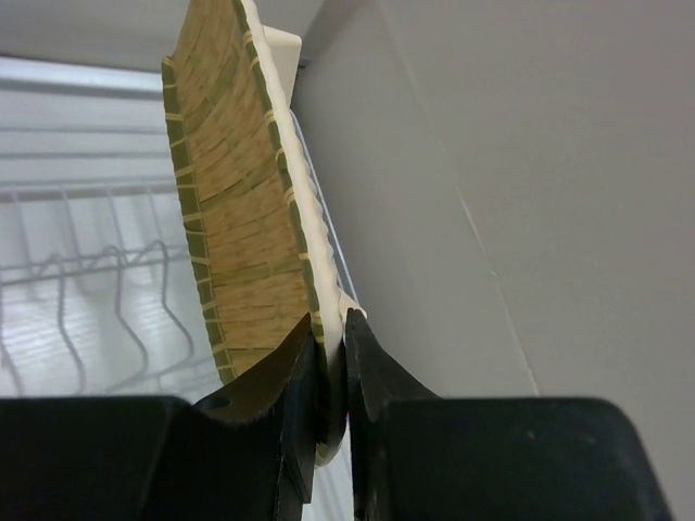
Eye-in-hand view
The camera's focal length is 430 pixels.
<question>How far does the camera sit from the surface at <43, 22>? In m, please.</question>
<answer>0.346 m.</answer>
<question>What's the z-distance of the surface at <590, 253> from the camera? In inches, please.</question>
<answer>11.7 in.</answer>
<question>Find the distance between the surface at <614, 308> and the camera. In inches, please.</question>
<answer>11.5 in.</answer>
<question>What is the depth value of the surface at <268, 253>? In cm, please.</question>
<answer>18.1 cm.</answer>
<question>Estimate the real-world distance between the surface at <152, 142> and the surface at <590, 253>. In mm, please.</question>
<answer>386 mm.</answer>
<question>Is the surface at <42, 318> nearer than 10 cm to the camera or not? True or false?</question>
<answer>False.</answer>
